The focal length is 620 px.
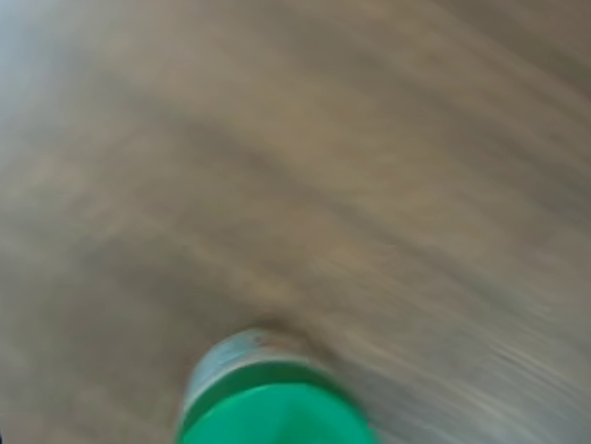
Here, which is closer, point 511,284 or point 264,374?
point 264,374

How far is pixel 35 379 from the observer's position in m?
0.256

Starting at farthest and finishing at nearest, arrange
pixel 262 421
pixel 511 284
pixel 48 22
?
pixel 511 284 → pixel 48 22 → pixel 262 421

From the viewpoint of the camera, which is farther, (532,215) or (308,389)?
(532,215)

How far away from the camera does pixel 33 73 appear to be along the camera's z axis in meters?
0.253

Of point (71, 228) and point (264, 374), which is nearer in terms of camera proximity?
point (264, 374)

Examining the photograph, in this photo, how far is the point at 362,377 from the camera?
0.271 meters

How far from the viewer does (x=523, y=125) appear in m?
0.277

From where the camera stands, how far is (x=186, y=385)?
10.33 inches

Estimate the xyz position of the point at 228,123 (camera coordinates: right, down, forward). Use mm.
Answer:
(-28, -42, 262)

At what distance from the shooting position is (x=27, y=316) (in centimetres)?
25.5

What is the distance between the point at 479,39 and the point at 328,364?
15.8 centimetres

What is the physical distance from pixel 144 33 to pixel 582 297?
22.5 centimetres

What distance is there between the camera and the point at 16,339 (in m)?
0.254

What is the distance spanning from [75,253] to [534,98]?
211 millimetres

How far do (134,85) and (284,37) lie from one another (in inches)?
2.59

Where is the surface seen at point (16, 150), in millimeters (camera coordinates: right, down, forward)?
(-114, -29, 253)

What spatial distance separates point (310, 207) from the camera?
267 millimetres

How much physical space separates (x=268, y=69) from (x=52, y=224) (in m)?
0.111

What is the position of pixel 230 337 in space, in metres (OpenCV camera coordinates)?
(-0.028, 0.049, 0.264)

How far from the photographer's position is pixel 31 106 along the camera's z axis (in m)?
0.253

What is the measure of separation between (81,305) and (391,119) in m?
0.153

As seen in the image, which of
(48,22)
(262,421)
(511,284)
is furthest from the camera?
(511,284)
